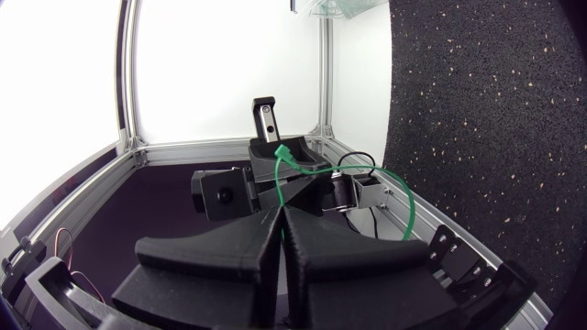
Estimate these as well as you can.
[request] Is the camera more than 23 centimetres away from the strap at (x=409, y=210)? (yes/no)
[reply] yes
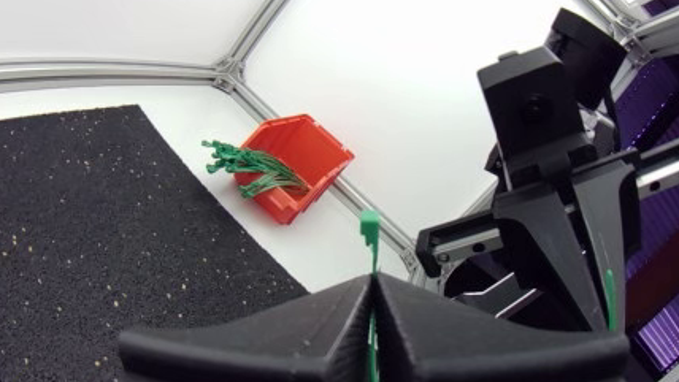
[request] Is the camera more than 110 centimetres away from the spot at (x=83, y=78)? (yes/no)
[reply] no
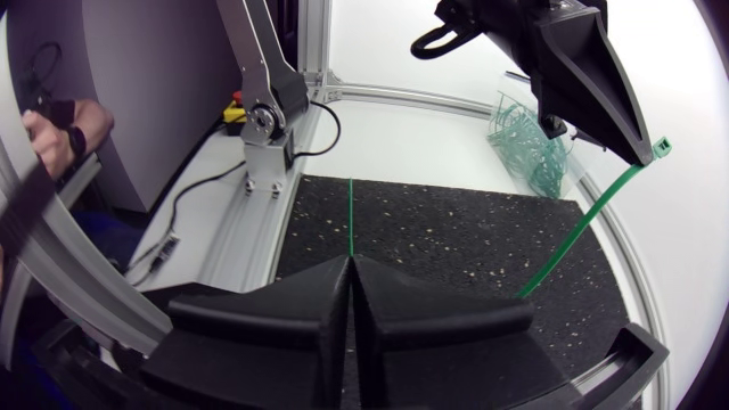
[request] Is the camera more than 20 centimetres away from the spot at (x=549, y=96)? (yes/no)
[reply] no
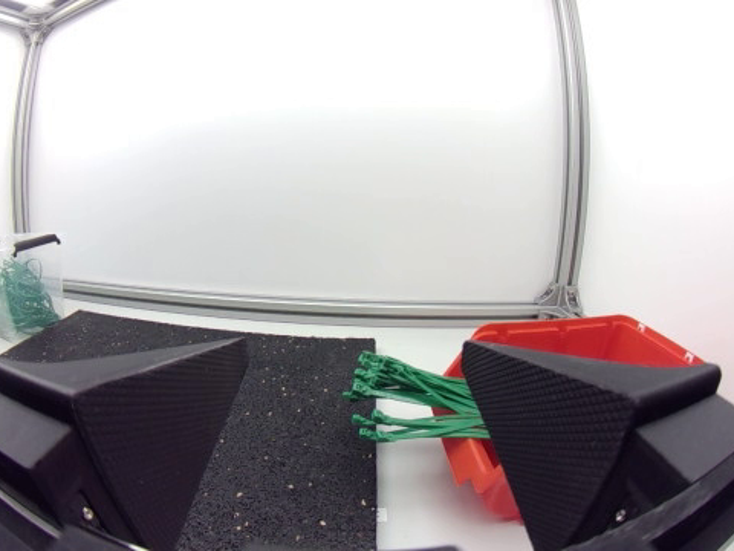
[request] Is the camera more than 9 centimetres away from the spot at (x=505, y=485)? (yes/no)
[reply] yes
